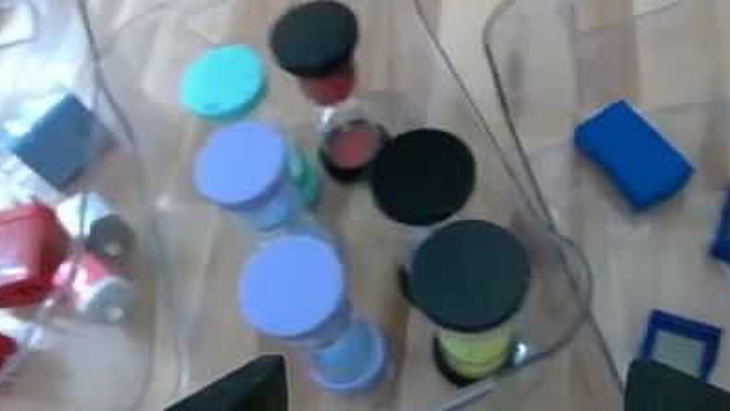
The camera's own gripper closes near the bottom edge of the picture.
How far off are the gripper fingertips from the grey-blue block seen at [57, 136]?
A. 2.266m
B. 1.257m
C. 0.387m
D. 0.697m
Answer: C
